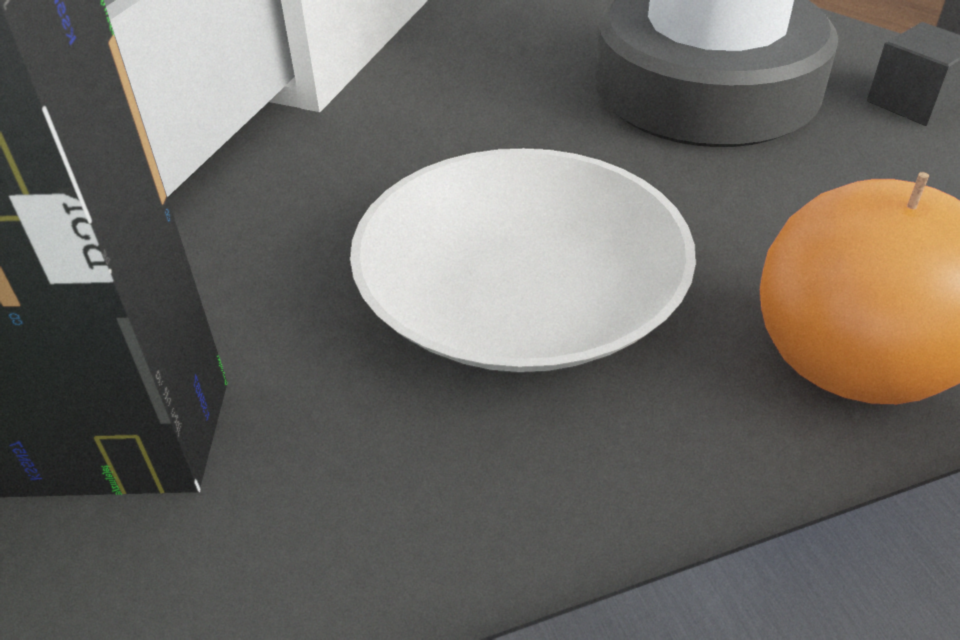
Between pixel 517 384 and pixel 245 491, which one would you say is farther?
pixel 517 384

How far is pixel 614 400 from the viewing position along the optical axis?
10.72 inches

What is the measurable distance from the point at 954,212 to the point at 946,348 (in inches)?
1.49

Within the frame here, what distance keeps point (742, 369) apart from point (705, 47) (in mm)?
152

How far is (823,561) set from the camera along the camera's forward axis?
0.217 m

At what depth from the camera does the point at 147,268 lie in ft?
0.708

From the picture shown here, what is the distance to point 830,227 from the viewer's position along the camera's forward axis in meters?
0.242

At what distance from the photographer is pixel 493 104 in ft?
1.323

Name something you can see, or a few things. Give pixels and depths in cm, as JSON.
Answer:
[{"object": "bowl", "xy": [523, 259], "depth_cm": 31.6}]

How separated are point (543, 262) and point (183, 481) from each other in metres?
0.142

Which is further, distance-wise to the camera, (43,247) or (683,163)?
(683,163)

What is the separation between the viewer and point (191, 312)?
0.812 ft

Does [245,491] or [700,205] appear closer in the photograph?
[245,491]

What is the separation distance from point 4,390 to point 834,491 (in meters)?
0.221

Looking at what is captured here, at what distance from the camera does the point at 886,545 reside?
22.0cm

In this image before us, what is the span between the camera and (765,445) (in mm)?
259

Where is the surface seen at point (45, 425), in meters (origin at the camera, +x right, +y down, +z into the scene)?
(-0.113, 0.027, 0.229)

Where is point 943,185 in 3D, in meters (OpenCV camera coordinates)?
(0.184, -0.053, 0.350)
